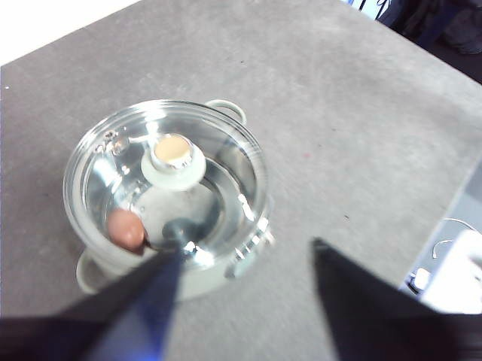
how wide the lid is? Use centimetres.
23.9 cm
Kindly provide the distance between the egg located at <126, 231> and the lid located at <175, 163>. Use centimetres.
12.1 cm
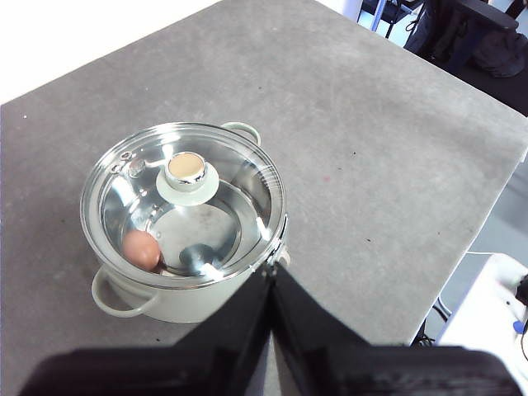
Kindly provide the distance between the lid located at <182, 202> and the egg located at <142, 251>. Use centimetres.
9.6 cm
